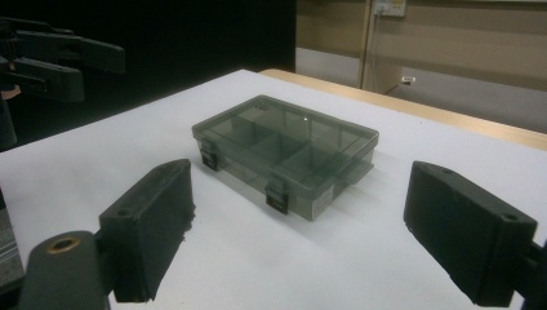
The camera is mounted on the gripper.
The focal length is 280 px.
Please determine whether the point at (368, 252) is closer to the camera than the point at (141, 229).
1. No 2. Yes
Answer:
1
Please determine whether the point at (537, 163) is closer to the camera than the point at (342, 74).
1. No 2. Yes
Answer:
2
Please determine whether the point at (489, 67) is closer to the camera than the point at (396, 27).
1. No 2. Yes
Answer:
2
Find the distance between the point at (225, 63) and the camera.
1. 459.8 centimeters 2. 906.4 centimeters 3. 233.2 centimeters 4. 118.3 centimeters
Answer:
4
What's the as-the-crow-flies distance from the point at (537, 163) to the point at (141, 229)?
1. 43.6 centimeters 2. 13.8 centimeters 3. 20.2 centimeters 4. 29.7 centimeters
Answer:
1
what is distance between the point at (396, 27) and the point at (225, 63)
1. 193.2 centimeters 2. 356.3 centimeters 3. 104.8 centimeters
Answer:
3
